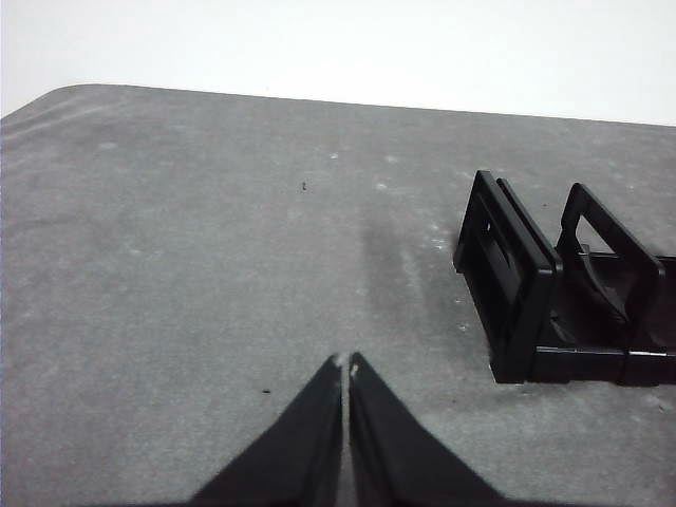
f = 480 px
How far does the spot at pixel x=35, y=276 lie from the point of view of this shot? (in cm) Its depth is about 32.3 cm.
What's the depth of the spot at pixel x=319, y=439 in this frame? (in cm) It's roughly 8.3 cm from the lens.
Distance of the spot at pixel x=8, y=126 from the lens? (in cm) About 53.5 cm.
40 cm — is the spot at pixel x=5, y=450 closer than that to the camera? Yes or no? yes
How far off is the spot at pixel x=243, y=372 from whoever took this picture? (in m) It's roughly 0.266 m from the lens.
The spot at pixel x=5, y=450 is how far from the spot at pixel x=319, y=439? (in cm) 21.0 cm
